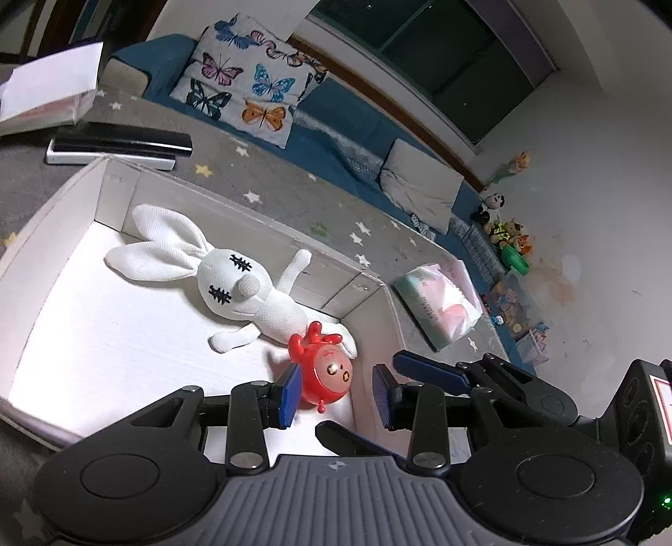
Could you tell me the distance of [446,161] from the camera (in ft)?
7.21

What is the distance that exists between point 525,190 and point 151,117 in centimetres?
251.6

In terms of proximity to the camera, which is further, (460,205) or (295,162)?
(460,205)

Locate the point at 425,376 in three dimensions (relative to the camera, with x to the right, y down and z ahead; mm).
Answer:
(55, 51, 187)

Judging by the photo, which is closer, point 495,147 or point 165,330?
point 165,330

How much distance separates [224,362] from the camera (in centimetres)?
21.0

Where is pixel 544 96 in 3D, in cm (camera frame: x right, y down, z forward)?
(189.1, -183.2, 196.1)

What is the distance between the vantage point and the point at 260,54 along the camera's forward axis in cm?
105.6

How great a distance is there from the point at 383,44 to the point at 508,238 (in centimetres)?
176.2

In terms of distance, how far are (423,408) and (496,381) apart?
0.12 meters

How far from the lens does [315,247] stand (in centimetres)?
25.4

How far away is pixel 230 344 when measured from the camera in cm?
21.5

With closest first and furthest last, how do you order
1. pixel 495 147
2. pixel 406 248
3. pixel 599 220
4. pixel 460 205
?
pixel 406 248 → pixel 599 220 → pixel 460 205 → pixel 495 147

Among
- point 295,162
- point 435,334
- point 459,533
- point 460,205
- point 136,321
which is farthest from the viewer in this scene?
point 460,205

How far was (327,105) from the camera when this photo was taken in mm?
1481

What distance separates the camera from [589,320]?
1488mm

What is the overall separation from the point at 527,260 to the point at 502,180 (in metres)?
0.77

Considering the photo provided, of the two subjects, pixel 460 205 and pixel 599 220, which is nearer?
pixel 599 220

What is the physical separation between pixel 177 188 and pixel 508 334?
1836 mm

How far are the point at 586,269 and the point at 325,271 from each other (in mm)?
2085

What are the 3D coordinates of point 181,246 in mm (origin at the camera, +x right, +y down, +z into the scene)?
(-114, -35, 205)

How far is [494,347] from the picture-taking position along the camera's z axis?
0.58 metres

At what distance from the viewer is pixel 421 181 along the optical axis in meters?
1.77
